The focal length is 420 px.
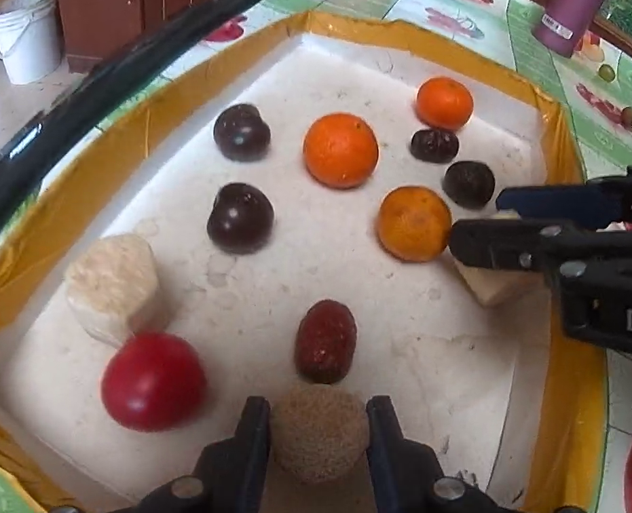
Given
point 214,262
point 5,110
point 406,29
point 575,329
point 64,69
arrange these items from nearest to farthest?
point 575,329
point 214,262
point 406,29
point 5,110
point 64,69

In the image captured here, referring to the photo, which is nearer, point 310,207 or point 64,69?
point 310,207

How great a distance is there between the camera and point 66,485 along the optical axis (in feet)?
0.291

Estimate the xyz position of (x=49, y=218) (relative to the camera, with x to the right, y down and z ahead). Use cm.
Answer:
(-9.1, -1.5, 12.2)

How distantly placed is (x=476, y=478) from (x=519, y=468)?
1.6 cm

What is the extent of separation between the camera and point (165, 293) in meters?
0.147

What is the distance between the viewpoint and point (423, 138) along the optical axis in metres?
0.211

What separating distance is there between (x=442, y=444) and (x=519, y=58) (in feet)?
1.317

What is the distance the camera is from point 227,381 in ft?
0.435

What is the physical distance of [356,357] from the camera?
0.480 feet

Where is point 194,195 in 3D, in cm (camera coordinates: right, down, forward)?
(-5.3, -2.7, 17.6)

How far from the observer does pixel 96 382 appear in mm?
122

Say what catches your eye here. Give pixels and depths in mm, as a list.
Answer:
- rough tan round chunk (319, 438): 103 mm
- shallow white foam tray (389, 56): 255 mm
- wrinkled red date (326, 339): 131 mm
- smooth red ball-shaped fruit (152, 391): 103 mm

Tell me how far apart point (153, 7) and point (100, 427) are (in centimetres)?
148.1

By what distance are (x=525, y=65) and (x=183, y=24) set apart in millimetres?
322

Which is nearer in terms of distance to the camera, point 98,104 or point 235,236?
point 235,236

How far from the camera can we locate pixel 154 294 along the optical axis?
0.376ft

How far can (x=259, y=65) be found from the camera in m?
0.231
